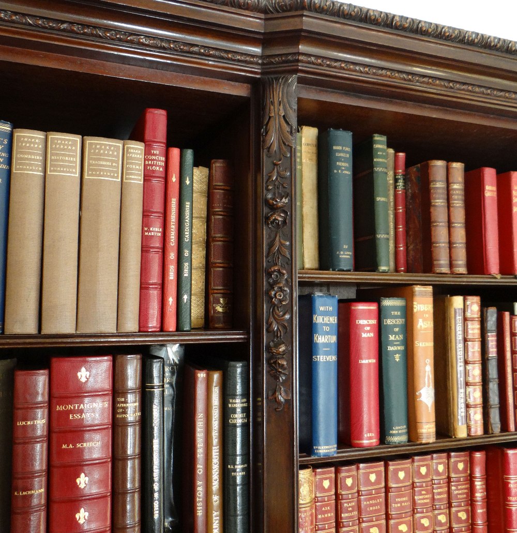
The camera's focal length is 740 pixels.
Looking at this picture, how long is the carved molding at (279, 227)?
It comes to about 0.388 m.
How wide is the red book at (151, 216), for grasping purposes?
0.024 m
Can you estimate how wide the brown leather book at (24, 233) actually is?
Just about 0.037 m.
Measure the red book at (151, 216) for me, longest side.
Maybe 0.259 m.
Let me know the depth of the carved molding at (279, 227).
Somewhere near 0.873 m.
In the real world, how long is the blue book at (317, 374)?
I'd say 0.198 m.
